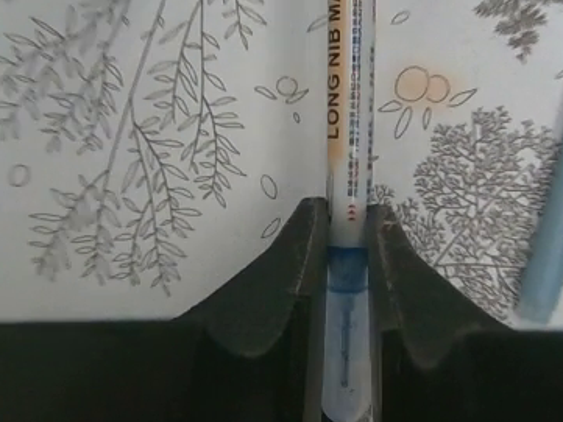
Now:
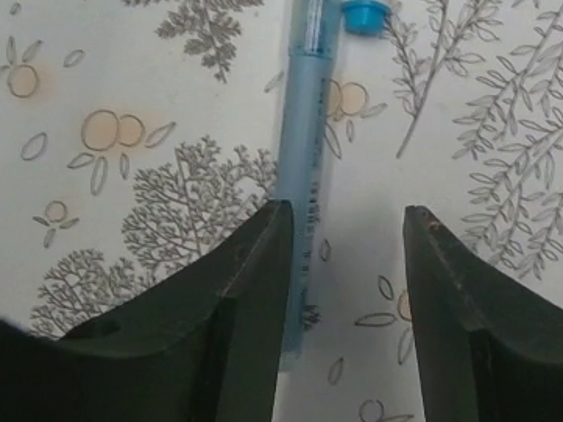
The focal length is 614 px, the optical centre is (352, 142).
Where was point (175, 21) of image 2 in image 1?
[492, 3]
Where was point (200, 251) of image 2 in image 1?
[477, 205]
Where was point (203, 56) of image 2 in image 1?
[510, 38]
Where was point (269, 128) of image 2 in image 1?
[553, 109]
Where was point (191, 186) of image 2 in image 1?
[480, 146]
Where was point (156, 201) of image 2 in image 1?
[448, 154]
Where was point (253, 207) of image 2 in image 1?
[529, 175]
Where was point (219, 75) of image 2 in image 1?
[520, 56]
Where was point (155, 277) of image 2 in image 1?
[434, 221]
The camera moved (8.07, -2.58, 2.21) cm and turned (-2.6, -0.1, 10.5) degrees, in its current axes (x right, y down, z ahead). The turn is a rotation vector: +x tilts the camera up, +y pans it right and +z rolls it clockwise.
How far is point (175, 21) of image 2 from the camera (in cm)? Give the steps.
In image 1: (492, 3)
Lens distortion: small
Corrected for the turn = (492, 3) rotated by (2.6, 0.1, -10.5) degrees = (464, -50)
Shift in x = 464 − 175 = 289 px
Pixels from centre = 464 − 352 = 112 px
Depth = (focal length × move right − pixels from centre × move ahead) / shift = (614 × 8.07 − 112 × 2.21) / 289 = (4954.98 − 247.52) / 289 = 4707.46 / 289 = 16.3 cm
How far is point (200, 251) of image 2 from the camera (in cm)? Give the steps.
In image 1: (477, 205)
Lens distortion: small
Corrected for the turn = (477, 205) rotated by (2.6, 0.1, -10.5) degrees = (485, 153)
Shift in x = 485 − 200 = 285 px
Pixels from centre = 485 − 352 = 133 px
Depth = (focal length × move right − pixels from centre × move ahead) / shift = (614 × 8.07 − 133 × 2.21) / 285 = (4954.98 − 293.93) / 285 = 4661.05 / 285 = 16.4 cm
